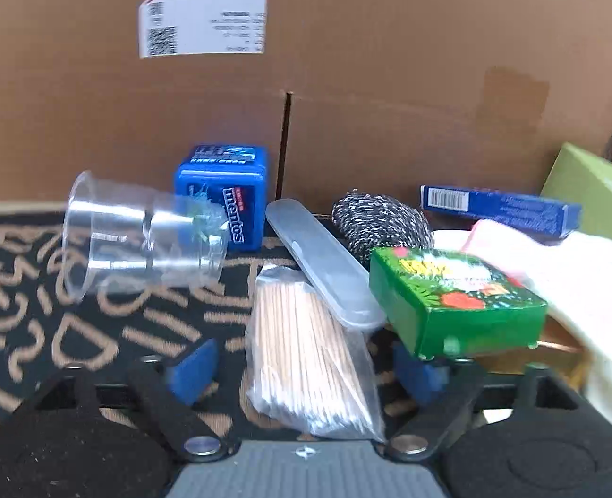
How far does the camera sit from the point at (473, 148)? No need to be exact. 0.25 m.
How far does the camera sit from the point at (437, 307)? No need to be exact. 0.10 m.
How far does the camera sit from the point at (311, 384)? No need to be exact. 0.14 m.
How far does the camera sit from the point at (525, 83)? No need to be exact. 0.21 m.
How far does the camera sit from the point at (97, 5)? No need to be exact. 0.15 m.
